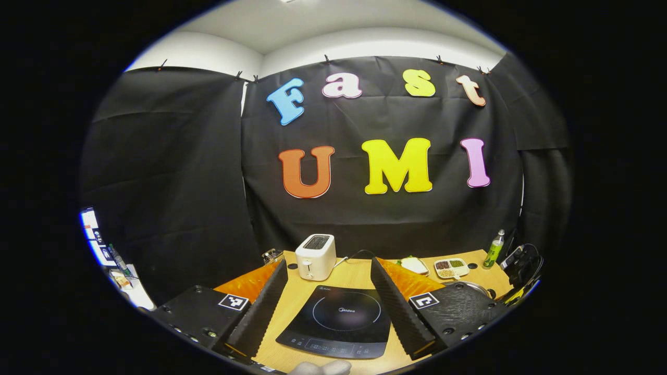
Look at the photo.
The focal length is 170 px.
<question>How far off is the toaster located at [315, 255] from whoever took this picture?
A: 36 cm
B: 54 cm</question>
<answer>B: 54 cm</answer>
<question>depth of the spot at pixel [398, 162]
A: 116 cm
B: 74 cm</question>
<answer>B: 74 cm</answer>
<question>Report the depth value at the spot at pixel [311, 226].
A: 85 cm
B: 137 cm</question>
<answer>A: 85 cm</answer>
